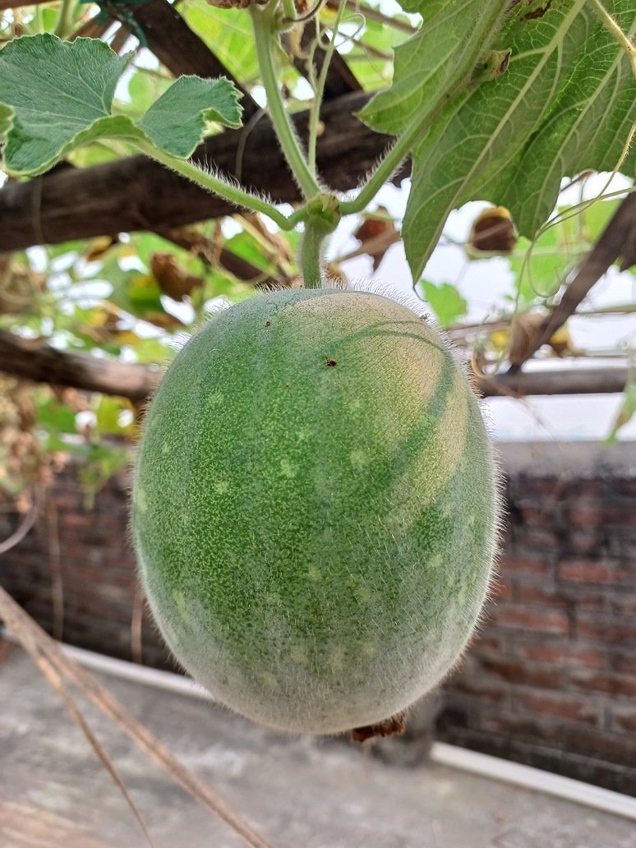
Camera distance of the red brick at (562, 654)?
2.287 m.

